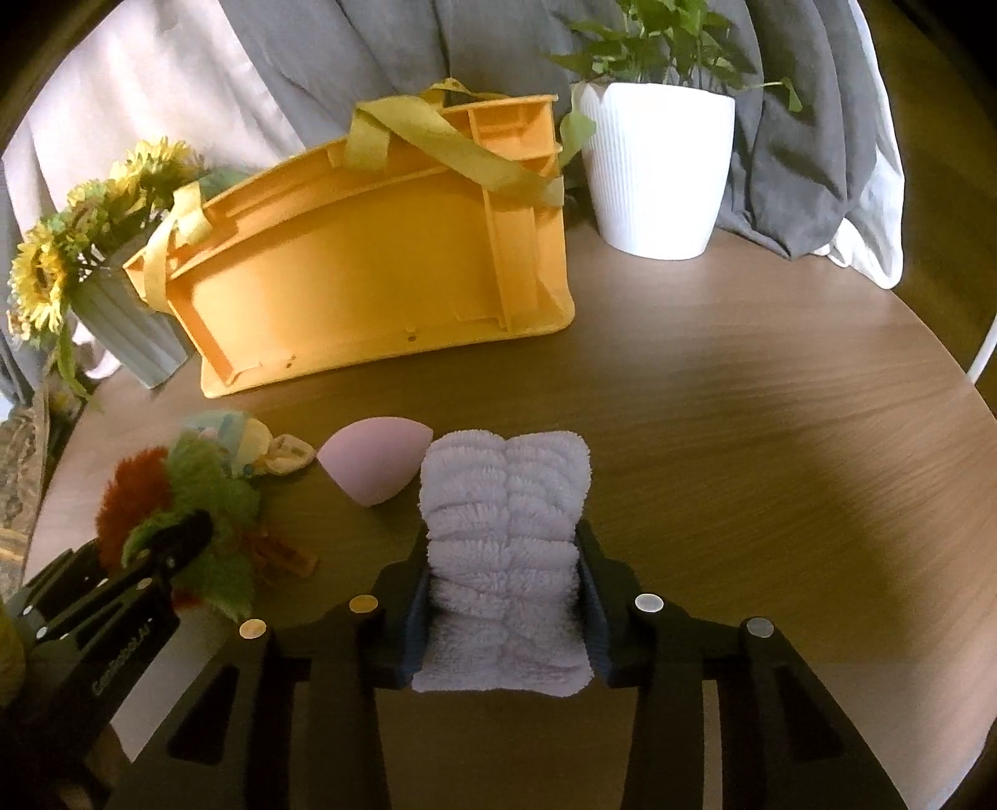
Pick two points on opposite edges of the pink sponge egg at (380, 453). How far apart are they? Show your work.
True size ~ 3.7 cm
Edge pixels: (350, 423), (409, 482)
Size in pixels = sqrt((409 - 350)**2 + (482 - 423)**2) = 83 px
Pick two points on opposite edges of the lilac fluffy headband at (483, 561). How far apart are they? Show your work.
True size ~ 3.9 cm
Edge pixels: (428, 559), (578, 565)
Size in pixels = sqrt((578 - 428)**2 + (565 - 559)**2) = 150 px
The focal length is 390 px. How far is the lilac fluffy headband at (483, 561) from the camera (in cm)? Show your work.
Distance from the camera = focal length * true size / size in pixels = 390 * 3.9 / 150 = 10.1 cm
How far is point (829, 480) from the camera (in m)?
0.142
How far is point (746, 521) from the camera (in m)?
0.141
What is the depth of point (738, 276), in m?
0.266
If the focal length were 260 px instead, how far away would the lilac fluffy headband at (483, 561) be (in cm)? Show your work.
Distance from the camera = focal length * true size / size in pixels = 260 * 3.9 / 150 = 6.8 cm
